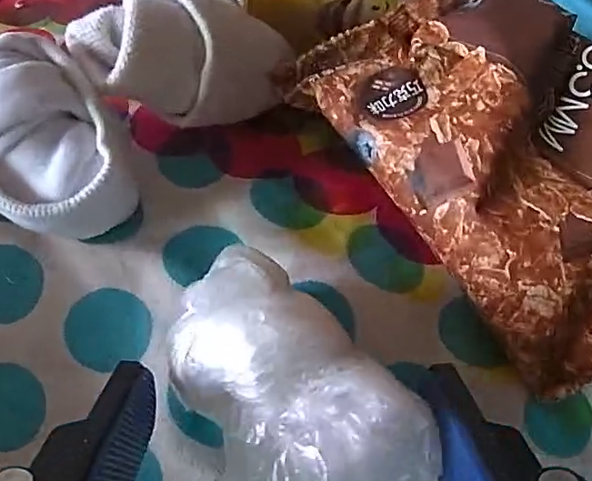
Input: Depth to the surface at <222, 22>, please.
Output: It's roughly 6.1 inches from the lens.
Input: what depth is the surface at <576, 210> at
Output: It's roughly 5.6 inches from the lens.
Input: Pick the farther one: the surface at <182, 128> or the surface at <267, 451>.
Output: The surface at <182, 128> is further away.
Input: the depth at the surface at <154, 211>?
Output: I'd estimate 6.5 inches.
Input: Guess how far the surface at <422, 255> is from the lens.
Output: Looks like 6.6 inches.
Input: distance camera the surface at <573, 369>
Output: 5.6 inches.
